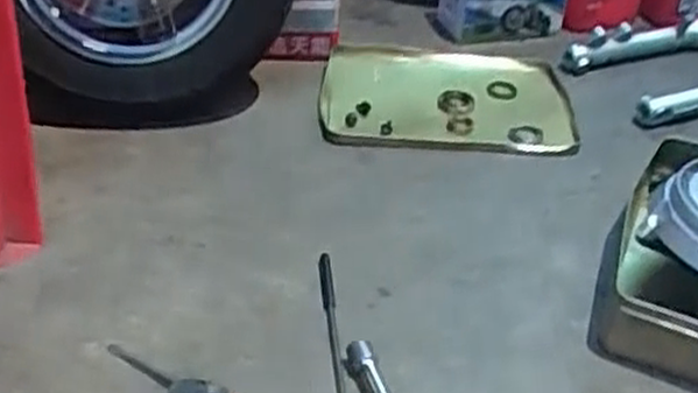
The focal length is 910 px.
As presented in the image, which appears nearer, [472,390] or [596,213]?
[472,390]

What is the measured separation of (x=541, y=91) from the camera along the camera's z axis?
120.1 centimetres

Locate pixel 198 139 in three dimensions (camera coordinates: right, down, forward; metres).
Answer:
(-0.179, -0.068, 1.071)

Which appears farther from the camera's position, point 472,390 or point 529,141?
point 529,141

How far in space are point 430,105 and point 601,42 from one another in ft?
1.031

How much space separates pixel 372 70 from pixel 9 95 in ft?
1.723

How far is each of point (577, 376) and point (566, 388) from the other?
0.97 inches

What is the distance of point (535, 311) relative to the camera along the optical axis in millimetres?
870

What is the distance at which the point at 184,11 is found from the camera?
1.117 meters

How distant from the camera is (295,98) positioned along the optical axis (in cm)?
115.0

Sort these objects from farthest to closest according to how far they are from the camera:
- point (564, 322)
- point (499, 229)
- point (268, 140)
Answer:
1. point (268, 140)
2. point (499, 229)
3. point (564, 322)

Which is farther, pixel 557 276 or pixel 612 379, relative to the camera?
pixel 557 276

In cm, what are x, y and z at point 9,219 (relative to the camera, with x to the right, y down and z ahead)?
(-32.5, 2.2, 85.3)

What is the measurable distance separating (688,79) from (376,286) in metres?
0.572

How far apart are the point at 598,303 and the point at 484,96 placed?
40.4cm

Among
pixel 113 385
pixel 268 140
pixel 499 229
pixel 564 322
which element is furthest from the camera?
pixel 268 140

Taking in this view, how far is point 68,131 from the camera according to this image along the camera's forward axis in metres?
1.061

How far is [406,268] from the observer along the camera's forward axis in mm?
903

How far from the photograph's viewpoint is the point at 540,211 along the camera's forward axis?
1003mm

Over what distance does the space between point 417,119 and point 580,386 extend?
43.9 centimetres

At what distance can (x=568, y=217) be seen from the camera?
992 millimetres

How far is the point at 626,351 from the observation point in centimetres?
82.7

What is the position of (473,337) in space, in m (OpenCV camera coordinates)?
(0.114, 0.129, 0.836)
